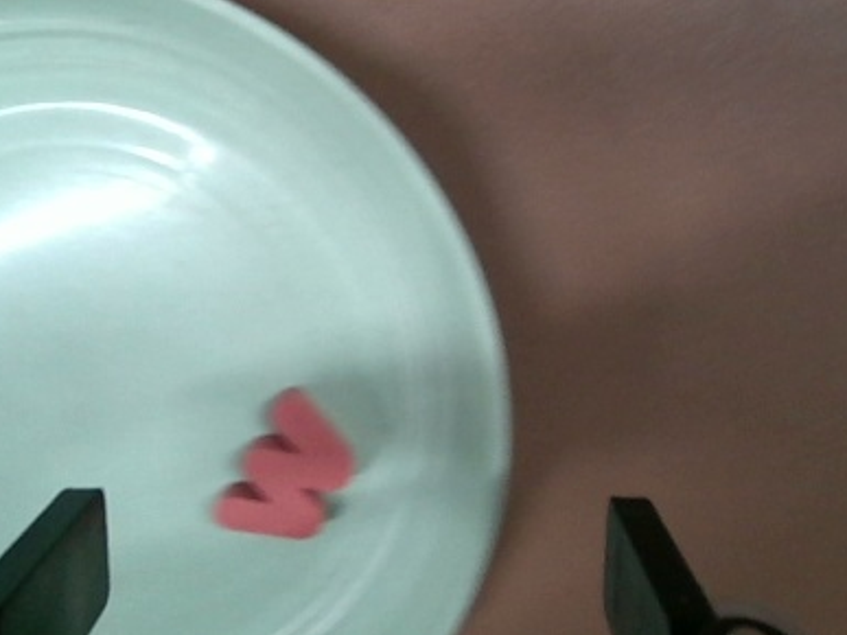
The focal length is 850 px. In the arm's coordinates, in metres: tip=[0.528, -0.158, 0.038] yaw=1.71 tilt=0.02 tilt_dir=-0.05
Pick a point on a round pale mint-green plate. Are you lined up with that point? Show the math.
Round pale mint-green plate: at (42, 209)
Spot straight below the gripper: (368, 464)
Offset right in the picture ≈ -0.074 m
Offset up in the picture ≈ 0.061 m
Picture right, in the arm's axes = (cos(yaw), sin(yaw)) = (cos(1.71), sin(1.71)) = (-0.139, 0.990)
Picture up, in the arm's axes = (-sin(yaw), cos(yaw)) = (-0.990, -0.139)
Move = offset right × picture right + offset up × picture up = -0.074 × (-0.139, 0.990) + 0.061 × (-0.990, -0.139) = (-0.050, -0.082) m
Goal = tip + move = (0.528, -0.158) + (-0.050, -0.082) = (0.478, -0.240) m
Length of the move = √((-0.050)² + (-0.082)²) = 0.096 m
Lined up (within 0.02 m)? 0.096 ≥ 0.02, so no
